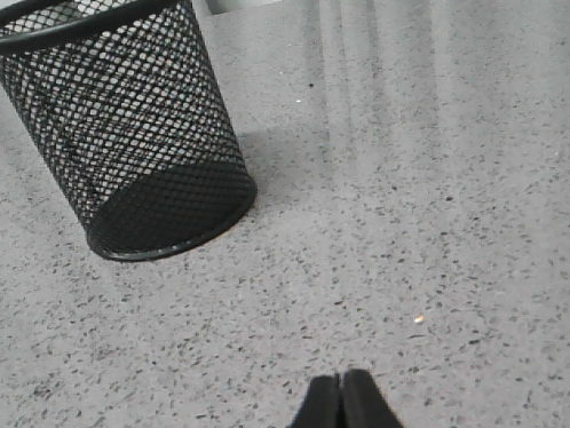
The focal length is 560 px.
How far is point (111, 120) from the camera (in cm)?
21.5
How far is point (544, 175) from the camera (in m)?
0.236
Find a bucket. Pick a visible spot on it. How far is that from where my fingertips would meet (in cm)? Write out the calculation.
Where the fingertips would meet: at (346, 414), depth ≈ 11.7 cm
Bucket: at (128, 131), depth ≈ 22.0 cm
Ahead = object depth − fingertip depth = 22.0 − 11.7 = 10.3 cm
Right of the fingertips ≈ -8.4 cm
Down from the fingertips ≈ -8.3 cm
Distance = √(ahead² + right² + down²) = √(10.3² + (-8.4)² + (-8.3)²) = 15.7 cm
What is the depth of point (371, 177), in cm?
26.3
